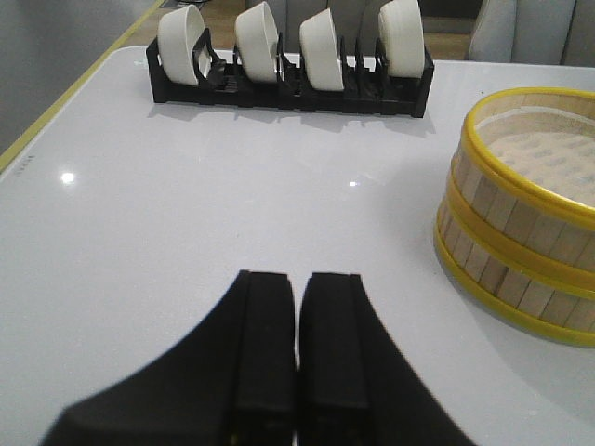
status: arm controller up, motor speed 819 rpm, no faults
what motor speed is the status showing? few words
819 rpm
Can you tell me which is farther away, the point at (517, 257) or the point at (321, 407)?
The point at (517, 257)
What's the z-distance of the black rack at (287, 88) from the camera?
About 66.5 cm
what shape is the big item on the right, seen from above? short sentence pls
It is round, like a short cylinder.
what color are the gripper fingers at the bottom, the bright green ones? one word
Black
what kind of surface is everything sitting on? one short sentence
It's a smooth, glossy white tabletop.
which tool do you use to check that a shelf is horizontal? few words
a spirit level
